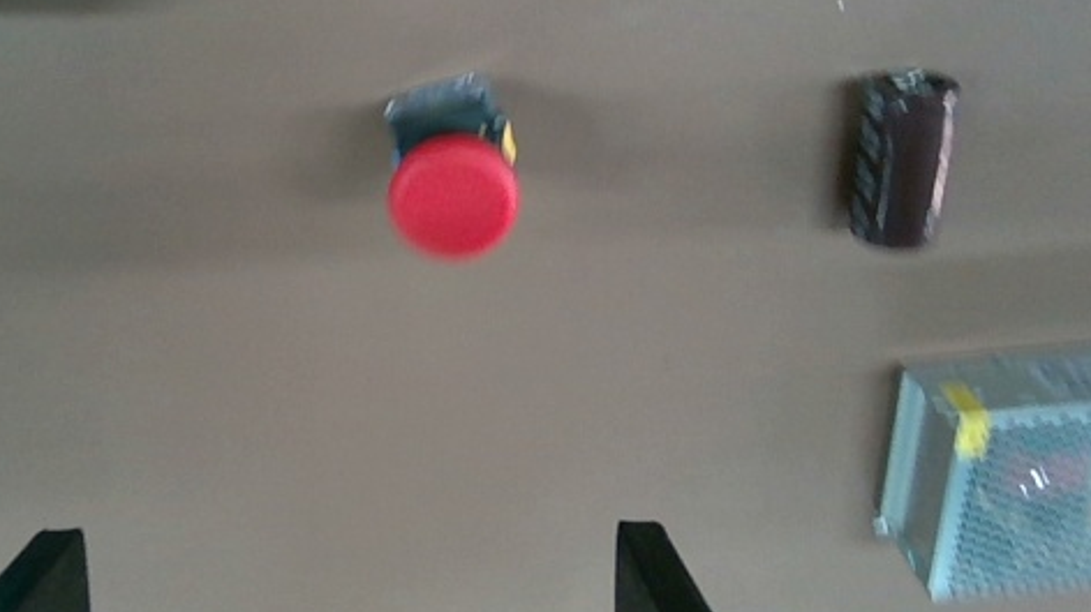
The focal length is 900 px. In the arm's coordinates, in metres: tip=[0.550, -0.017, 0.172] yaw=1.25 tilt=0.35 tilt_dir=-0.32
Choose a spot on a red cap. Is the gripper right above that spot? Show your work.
Red cap: at (451, 195)
Spot straight below the gripper: (383, 160)
Error right in the image ≈ 0.022 m
Error up in the image ≈ 0.020 m, ignoring height (the point only appears below the landing spot because of the viewpoint)
Image right, in the arm's axes = (cos(yaw), sin(yaw)) = (cos(1.25), sin(1.25)) = (0.315, 0.949)
Image up, in the arm's axes = (-sin(yaw), cos(yaw)) = (-0.949, 0.315)
Move = error right * image right + error up * image up = 0.022 * (0.315, 0.949) + 0.020 * (-0.949, 0.315) = (-0.012, 0.027) m
New position = tip + move = (0.550, -0.017) + (-0.012, 0.027) = (0.538, 0.010) m
Length of the move = sqrt((-0.012)^2 + 0.027^2) = 0.030 m
Lined up (within 0.02 m)? 0.030 >= 0.02, so no
